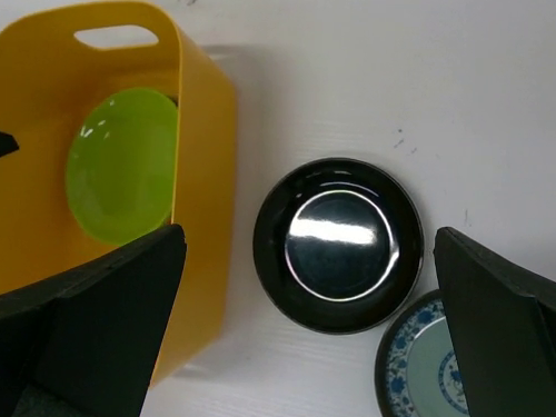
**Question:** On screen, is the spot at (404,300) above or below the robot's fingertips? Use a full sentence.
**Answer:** The spot at (404,300) appears below the robot's fingertips in the photo.

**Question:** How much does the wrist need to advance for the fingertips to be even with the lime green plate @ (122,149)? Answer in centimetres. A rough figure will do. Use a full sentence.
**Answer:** The remaining forward travel before the fingers are even with the lime green plate @ (122,149) is 22 cm.

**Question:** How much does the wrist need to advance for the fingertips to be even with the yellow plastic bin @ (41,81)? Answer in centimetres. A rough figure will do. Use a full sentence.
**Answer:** The remaining forward travel before the fingers are even with the yellow plastic bin @ (41,81) is 26 cm.

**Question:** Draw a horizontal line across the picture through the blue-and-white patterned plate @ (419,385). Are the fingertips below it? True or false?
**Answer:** False.

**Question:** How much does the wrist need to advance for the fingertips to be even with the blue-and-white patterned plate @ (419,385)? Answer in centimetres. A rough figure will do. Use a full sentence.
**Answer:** The remaining forward travel before the fingers are even with the blue-and-white patterned plate @ (419,385) is 2 cm.

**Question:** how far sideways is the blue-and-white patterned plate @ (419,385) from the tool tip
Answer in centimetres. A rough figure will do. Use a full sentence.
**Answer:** In the left-right direction, the blue-and-white patterned plate @ (419,385) is displaced from the claw by 8 cm right.

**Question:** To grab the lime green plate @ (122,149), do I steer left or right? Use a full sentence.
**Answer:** From the hand's current position, the lime green plate @ (122,149) is to the left.

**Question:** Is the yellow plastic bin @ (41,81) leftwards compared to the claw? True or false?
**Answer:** True

